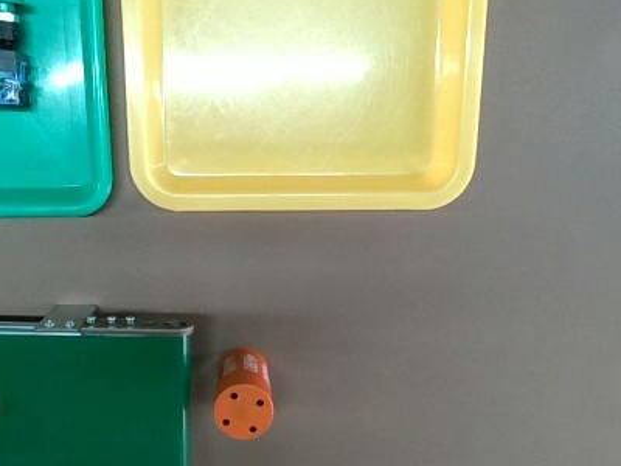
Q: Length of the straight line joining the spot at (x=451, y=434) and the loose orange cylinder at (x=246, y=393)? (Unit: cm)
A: 21.2 centimetres
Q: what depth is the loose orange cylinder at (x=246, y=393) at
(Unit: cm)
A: 43.8 centimetres
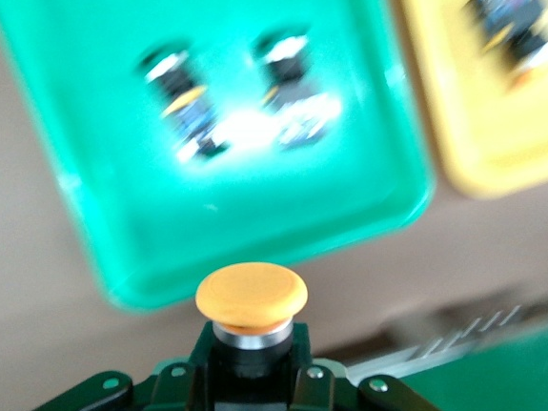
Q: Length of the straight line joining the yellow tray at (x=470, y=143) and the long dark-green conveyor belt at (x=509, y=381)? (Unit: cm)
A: 17.7 centimetres
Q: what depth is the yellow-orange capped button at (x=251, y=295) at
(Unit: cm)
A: 12.2 centimetres
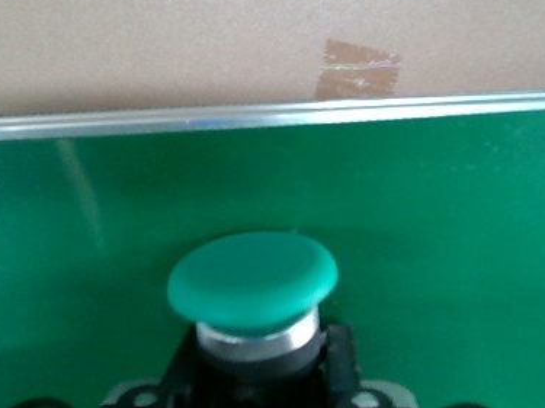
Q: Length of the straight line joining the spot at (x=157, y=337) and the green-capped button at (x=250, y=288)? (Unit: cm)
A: 4.0 centimetres
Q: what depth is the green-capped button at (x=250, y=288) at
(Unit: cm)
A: 13.1 centimetres
